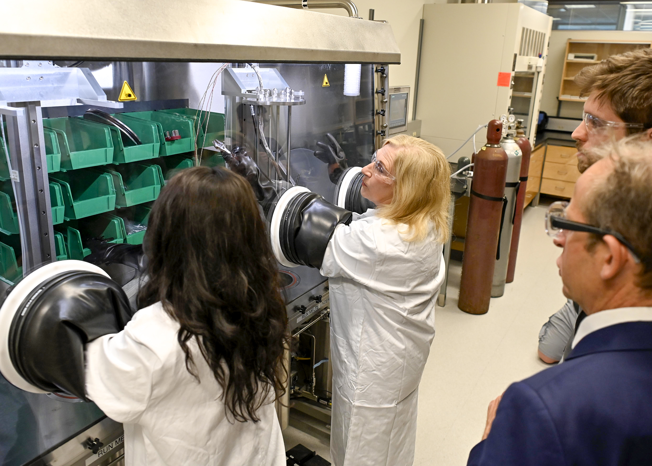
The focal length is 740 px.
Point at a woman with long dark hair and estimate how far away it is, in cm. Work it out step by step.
Position in the image: (198, 334)
Edge pixels: (185, 462), (216, 170)
Apparent size = sqrt((216 - 185)^2 + (462 - 170)^2) = 294 px
Actual size: about 80.9 cm
Distance from the camera = focal length * actual size / apparent size = 740 * 80.9 / 294 = 203.6 cm
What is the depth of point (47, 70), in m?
2.112
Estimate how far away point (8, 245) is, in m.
2.162
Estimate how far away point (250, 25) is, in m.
2.399
